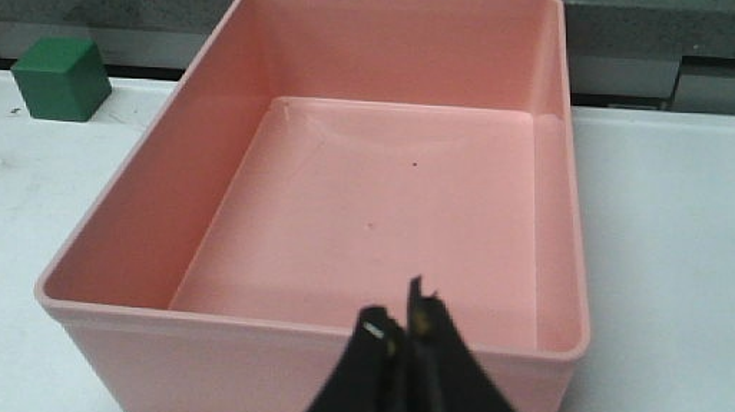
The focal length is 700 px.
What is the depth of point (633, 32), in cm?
53.7
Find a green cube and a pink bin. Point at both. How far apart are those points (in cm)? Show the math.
Green cube: pixel (59, 75), depth: about 55.6 cm
Pink bin: pixel (356, 142), depth: about 55.0 cm
Offset across the image: about 23.8 cm
Depth offset = 55.6 - 55.0 = 0.6 cm
Total distance = sqrt(offset across the image^2 + depth offset^2) = sqrt(23.8^2 + 0.6^2) = 23.8 cm
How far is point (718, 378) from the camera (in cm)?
38.9
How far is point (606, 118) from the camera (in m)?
0.571
